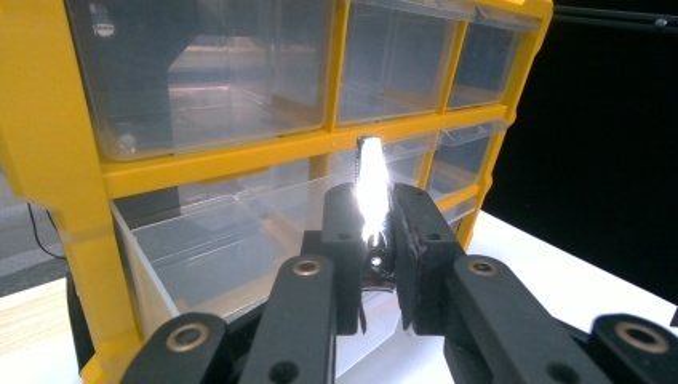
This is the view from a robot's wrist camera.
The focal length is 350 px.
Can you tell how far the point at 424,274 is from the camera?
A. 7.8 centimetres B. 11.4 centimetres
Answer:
A. 7.8 centimetres
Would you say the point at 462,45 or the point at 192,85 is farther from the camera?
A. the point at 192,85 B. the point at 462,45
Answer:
B. the point at 462,45
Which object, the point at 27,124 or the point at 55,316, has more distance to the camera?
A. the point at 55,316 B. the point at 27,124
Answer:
A. the point at 55,316
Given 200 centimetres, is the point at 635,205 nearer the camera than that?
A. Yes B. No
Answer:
A. Yes
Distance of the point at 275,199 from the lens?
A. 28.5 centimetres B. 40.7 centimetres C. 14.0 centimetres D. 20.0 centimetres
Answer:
D. 20.0 centimetres
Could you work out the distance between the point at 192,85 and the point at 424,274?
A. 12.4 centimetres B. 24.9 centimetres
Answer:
A. 12.4 centimetres
